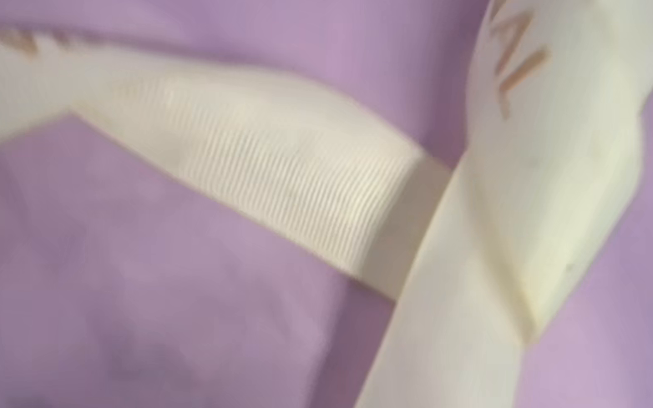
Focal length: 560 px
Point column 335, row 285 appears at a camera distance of 10.4 cm.
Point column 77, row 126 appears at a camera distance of 9.0 cm.
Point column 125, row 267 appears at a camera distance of 9.2 cm.
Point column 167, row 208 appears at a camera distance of 9.5 cm.
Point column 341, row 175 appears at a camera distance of 10.0 cm.
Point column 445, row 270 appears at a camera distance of 9.6 cm.
